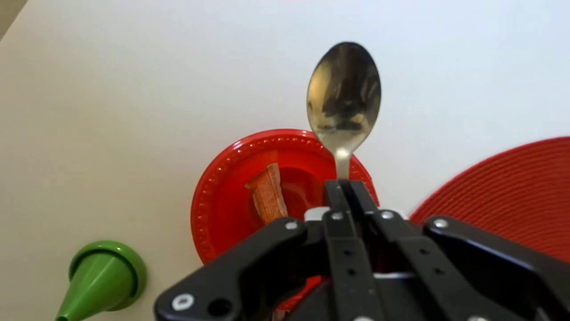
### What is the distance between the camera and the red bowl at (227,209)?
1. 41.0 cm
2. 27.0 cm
2. 27.0 cm

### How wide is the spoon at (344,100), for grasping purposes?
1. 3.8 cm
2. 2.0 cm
1. 3.8 cm

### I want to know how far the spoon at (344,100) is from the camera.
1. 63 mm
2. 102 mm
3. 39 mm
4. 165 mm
4. 165 mm

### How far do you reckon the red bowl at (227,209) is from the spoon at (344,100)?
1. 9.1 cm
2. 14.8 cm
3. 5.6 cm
2. 14.8 cm

